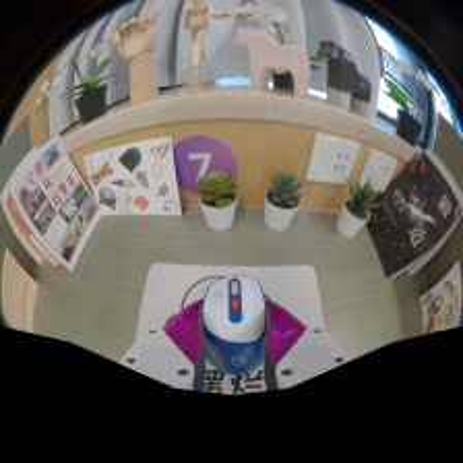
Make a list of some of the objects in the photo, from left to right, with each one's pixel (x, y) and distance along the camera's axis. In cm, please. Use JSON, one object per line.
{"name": "magazine", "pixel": [131, 178], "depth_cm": 28.6}
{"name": "purple round sign", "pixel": [195, 156], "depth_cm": 26.8}
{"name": "potted succulent plant", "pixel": [218, 191], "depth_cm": 26.4}
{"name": "potted succulent plant", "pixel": [282, 201], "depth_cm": 27.7}
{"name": "white wall socket", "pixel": [333, 158], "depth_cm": 24.9}
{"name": "potted succulent plant", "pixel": [356, 211], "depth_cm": 27.8}

